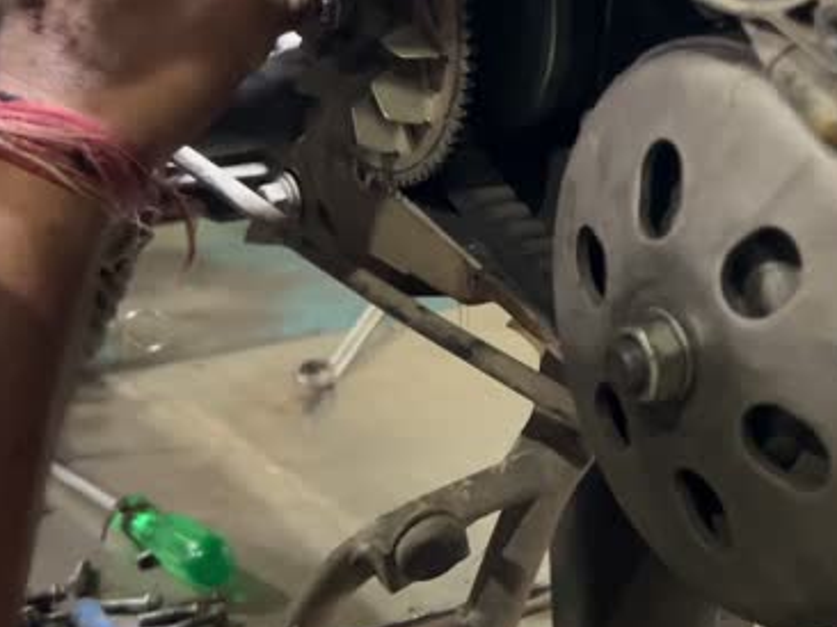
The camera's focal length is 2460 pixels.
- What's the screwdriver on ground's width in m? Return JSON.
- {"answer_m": 0.03}
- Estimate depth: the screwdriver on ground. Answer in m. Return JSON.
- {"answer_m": 1.76}
